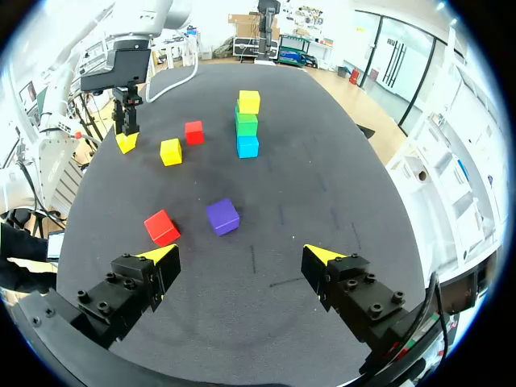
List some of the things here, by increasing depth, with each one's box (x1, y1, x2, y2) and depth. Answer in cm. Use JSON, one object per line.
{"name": "red cube", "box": [144, 210, 181, 247], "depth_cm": 17.3}
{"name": "purple cube", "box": [206, 198, 239, 236], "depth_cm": 18.6}
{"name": "yellow cube", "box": [239, 90, 260, 114], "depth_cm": 23.7}
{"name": "yellow cube", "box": [160, 139, 182, 166], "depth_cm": 24.1}
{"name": "green cube", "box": [235, 100, 258, 136], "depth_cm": 24.8}
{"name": "blue cube", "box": [237, 136, 260, 159], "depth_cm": 26.1}
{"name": "yellow cube", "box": [116, 132, 139, 154], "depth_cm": 26.3}
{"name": "red cube", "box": [185, 121, 205, 146], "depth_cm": 27.5}

